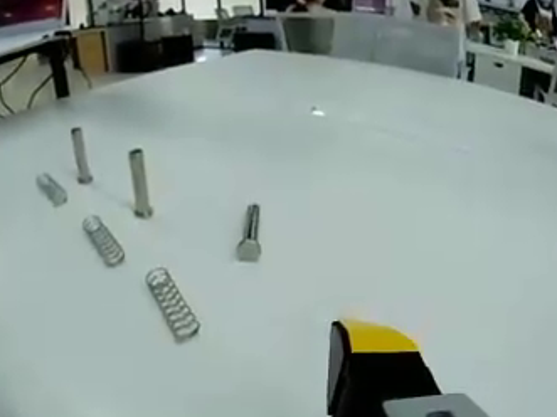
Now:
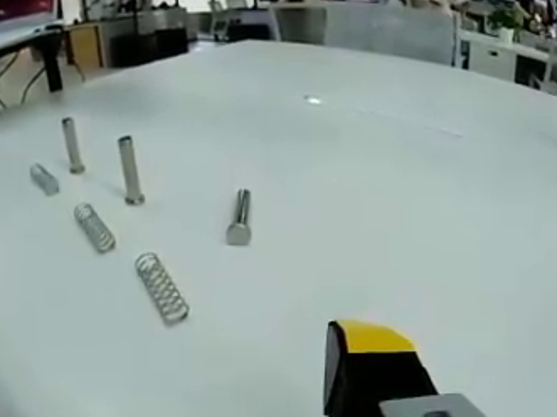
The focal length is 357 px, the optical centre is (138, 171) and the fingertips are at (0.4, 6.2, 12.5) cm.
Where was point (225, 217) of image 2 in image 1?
[234, 232]
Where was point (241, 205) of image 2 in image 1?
[251, 221]
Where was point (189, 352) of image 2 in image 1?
[196, 368]
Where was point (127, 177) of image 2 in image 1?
[136, 189]
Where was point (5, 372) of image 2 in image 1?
[7, 380]
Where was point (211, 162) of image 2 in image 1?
[217, 175]
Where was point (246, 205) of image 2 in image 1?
[256, 221]
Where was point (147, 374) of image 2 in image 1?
[155, 389]
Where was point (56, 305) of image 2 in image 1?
[63, 317]
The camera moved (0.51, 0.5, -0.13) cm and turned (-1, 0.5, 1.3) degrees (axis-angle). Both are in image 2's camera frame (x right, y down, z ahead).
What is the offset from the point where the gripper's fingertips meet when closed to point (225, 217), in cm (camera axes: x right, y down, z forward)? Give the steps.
In image 1: (234, 232)
Lens distortion: small
With the camera's turn undone = (234, 232) rotated by (1, -0.5, -1.3) degrees = (232, 223)
Shift in x = 232 - 225 = 7 px, too small to triangulate
Estimated depth ≈ 26.7 cm
Right of the camera ≈ 6.7 cm
Down from the camera ≈ 3.5 cm
Offset = (right, down, depth) - fingertips = (6.7, 3.5, 26.7) - (0.4, 6.2, 12.5) = (6.3, -2.7, 14.2) cm
Between the fingers? no
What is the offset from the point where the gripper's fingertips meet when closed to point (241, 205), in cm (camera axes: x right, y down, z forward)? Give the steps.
In image 1: (251, 221)
Lens distortion: small
With the camera's turn undone = (251, 221) rotated by (1, -0.5, -1.3) degrees = (248, 212)
Shift in x = 248 - 241 = 7 px, too small to triangulate
Estimated depth ≈ 26.2 cm
Right of the camera ≈ 7.8 cm
Down from the camera ≈ 2.6 cm
Offset = (right, down, depth) - fingertips = (7.8, 2.6, 26.2) - (0.4, 6.2, 12.5) = (7.4, -3.6, 13.7) cm
Between the fingers? no
